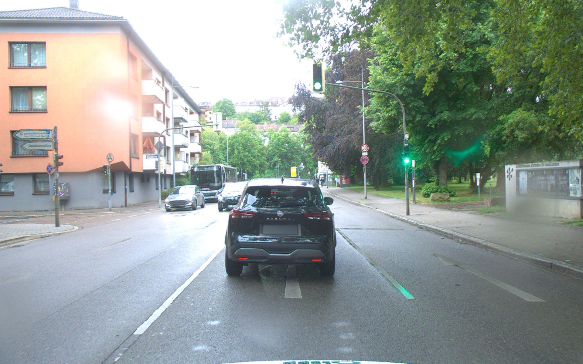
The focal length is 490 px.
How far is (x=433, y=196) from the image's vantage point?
29010mm

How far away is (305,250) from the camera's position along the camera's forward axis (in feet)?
24.3

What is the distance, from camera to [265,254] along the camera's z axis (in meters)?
7.39

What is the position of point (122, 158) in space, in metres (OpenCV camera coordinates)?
(-11.53, -1.29, 32.57)

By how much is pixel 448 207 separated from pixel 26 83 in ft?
89.9

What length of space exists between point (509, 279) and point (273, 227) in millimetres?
3985

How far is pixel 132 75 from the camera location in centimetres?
3602

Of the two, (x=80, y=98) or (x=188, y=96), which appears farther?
(x=188, y=96)

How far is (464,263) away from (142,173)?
1331 inches

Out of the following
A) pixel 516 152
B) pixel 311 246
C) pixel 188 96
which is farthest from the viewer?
pixel 188 96

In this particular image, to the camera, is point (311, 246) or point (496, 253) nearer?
point (311, 246)

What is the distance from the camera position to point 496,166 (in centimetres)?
3222

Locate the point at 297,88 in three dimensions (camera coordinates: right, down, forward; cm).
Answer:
(17, -1095, 6234)

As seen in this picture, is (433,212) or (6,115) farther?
(6,115)

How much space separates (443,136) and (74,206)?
24.7 meters

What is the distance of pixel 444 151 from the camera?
32.2 meters

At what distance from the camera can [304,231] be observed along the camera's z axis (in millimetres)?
7389

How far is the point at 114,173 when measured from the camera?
33.8m

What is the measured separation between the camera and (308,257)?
290 inches

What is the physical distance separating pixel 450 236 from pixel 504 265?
222 inches

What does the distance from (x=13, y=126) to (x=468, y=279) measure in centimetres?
3234

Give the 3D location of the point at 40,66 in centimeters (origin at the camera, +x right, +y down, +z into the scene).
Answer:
(-1703, -716, 3263)

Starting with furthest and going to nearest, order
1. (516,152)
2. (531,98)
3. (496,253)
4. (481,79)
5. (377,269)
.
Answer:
(516,152), (481,79), (531,98), (496,253), (377,269)
